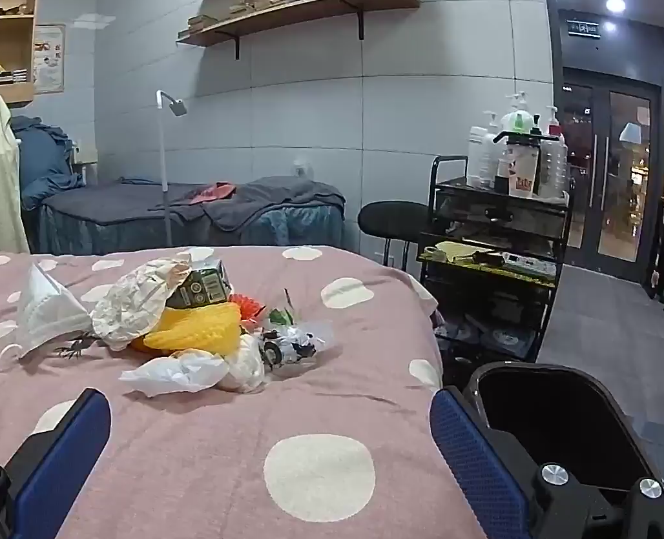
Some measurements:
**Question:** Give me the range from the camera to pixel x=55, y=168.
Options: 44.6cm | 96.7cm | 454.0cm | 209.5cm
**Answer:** 209.5cm

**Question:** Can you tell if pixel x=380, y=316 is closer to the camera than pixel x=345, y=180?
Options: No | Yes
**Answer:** Yes

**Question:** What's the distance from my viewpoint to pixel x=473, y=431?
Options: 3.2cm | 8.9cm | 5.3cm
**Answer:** 8.9cm

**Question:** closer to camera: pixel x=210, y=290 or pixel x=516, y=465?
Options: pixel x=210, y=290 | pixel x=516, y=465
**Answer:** pixel x=516, y=465

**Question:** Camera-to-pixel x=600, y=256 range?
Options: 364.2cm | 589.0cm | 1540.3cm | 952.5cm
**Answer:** 364.2cm

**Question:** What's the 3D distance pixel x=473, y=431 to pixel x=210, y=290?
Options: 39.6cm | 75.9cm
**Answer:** 39.6cm

